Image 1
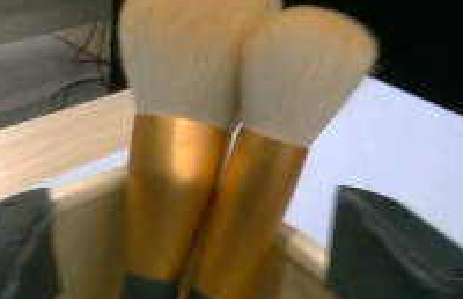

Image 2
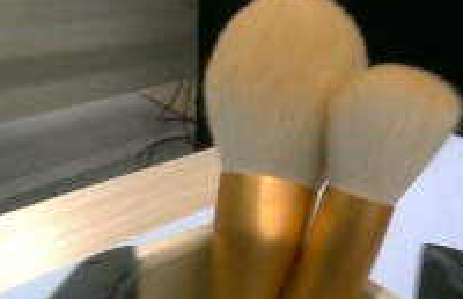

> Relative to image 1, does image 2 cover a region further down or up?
Up
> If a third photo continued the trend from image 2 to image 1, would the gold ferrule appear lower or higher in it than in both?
Higher
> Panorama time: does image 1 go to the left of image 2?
No
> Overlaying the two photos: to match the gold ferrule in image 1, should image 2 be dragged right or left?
Left
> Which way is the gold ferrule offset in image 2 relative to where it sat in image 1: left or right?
Right
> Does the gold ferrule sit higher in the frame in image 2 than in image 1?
No
